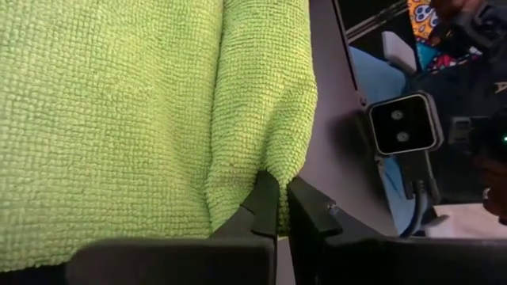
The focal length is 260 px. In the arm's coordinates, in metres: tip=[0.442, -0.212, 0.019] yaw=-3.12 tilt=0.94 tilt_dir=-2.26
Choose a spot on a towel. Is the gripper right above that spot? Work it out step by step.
Towel: at (119, 119)
Spot straight below the gripper: (249, 193)
Gap right in the image ≈ -0.062 m
Gap up in the image ≈ 0.021 m
Image right, in the arm's axes = (cos(yaw), sin(yaw)) = (cos(-3.12), sin(-3.12)) = (-1.000, -0.022)
Image up, in the arm's axes = (-sin(yaw), cos(yaw)) = (0.022, -1.000)
Move = gap right × image right + gap up × image up = -0.062 × (-1.000, -0.022) + 0.021 × (0.022, -1.000) = (0.062, -0.020) m
New position = tip + move = (0.442, -0.212) + (0.062, -0.020) = (0.504, -0.232) m
Distance to move = √(0.062² + (-0.020)²) = 0.065 m
Lined up (within 0.02 m)? 0.065 ≥ 0.02, so no
